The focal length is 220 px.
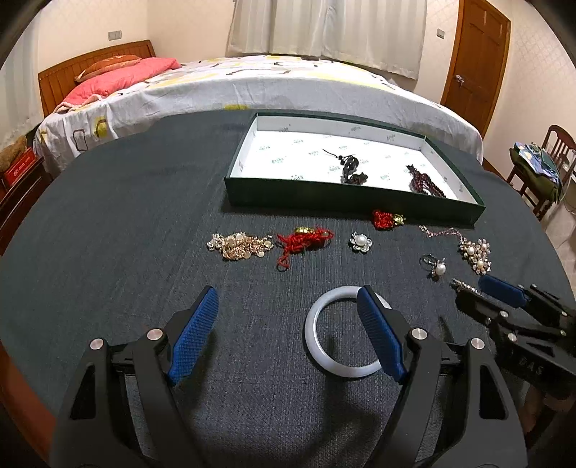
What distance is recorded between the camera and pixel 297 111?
0.508 m

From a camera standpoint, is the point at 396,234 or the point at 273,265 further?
the point at 396,234

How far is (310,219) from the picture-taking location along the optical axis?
216 millimetres

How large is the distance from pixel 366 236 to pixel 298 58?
180.5 cm

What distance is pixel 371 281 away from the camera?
17.2 cm

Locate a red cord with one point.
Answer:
(304, 241)

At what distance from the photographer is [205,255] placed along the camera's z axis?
0.180 metres

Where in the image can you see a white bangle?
[311, 331]

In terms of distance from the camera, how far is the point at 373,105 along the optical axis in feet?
1.665

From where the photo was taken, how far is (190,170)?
0.267m

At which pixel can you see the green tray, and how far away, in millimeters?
(352, 203), 216 millimeters

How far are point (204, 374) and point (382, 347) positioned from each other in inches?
4.34

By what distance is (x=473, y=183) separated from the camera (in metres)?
0.319

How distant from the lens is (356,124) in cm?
34.5

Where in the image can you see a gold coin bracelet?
(239, 246)

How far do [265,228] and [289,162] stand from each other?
123mm

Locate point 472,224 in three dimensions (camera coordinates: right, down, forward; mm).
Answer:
(257, -12, 231)

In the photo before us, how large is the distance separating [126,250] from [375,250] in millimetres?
240

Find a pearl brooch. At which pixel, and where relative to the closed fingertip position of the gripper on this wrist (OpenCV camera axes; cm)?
[359,243], offset (6.4, -2.5, 6.2)

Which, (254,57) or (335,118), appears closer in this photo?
(335,118)

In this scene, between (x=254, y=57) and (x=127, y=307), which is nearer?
(x=127, y=307)

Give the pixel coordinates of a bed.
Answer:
(288, 86)

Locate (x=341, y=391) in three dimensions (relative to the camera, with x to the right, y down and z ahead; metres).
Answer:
(0.034, 0.102, 0.114)
